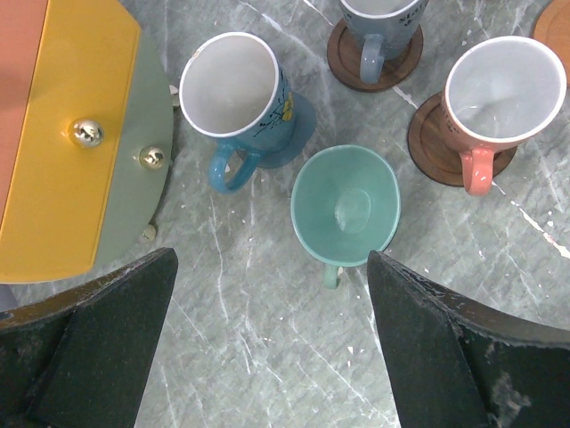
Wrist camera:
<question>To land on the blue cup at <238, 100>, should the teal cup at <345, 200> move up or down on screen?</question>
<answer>Up.</answer>
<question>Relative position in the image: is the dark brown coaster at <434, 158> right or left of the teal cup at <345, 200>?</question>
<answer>Right.</answer>
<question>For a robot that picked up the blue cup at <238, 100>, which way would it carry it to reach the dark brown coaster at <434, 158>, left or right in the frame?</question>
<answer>Right.</answer>
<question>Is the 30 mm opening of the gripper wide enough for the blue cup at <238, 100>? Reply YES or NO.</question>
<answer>NO.</answer>
